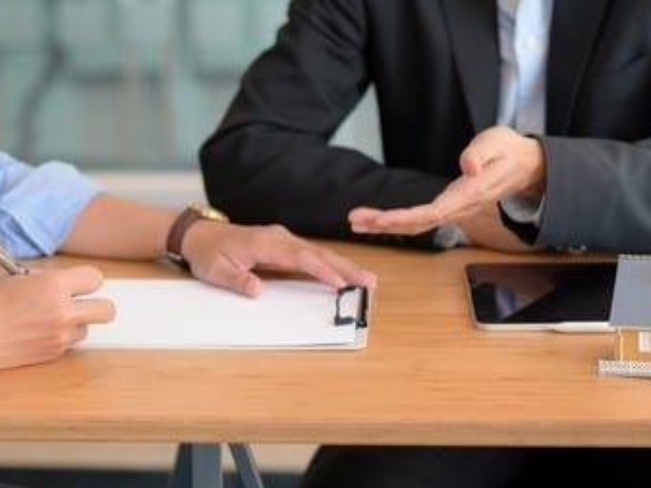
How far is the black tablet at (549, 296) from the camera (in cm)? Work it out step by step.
Edges: (469, 296), (612, 296)
Actual size ~ 12.7 cm
Size in the image = 612 - 469 = 143 px
Focal length ~ 2450 px
Distance from the camera = focal length * actual size / size in the image = 2450 * 12.7 / 143 = 217.6 cm
